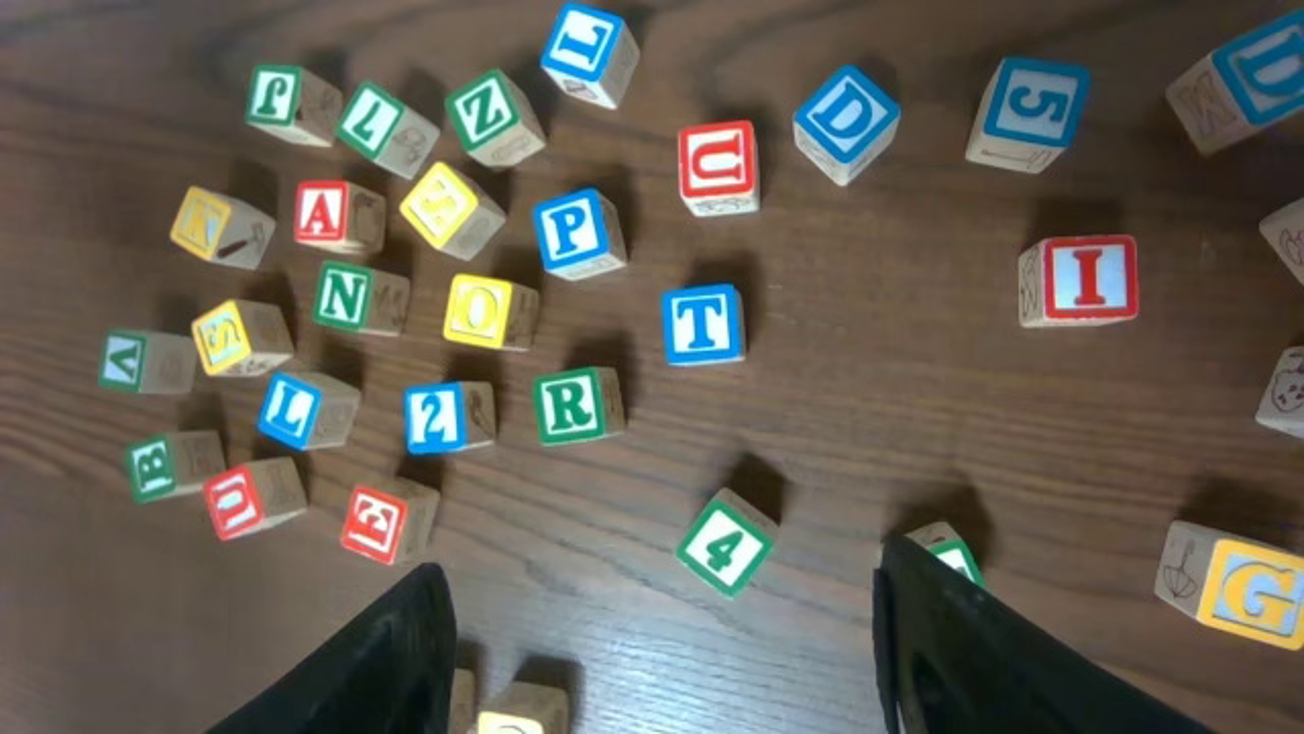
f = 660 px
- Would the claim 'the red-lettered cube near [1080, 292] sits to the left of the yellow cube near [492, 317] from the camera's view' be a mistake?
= yes
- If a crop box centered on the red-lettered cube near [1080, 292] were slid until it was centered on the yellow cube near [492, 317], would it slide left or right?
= left
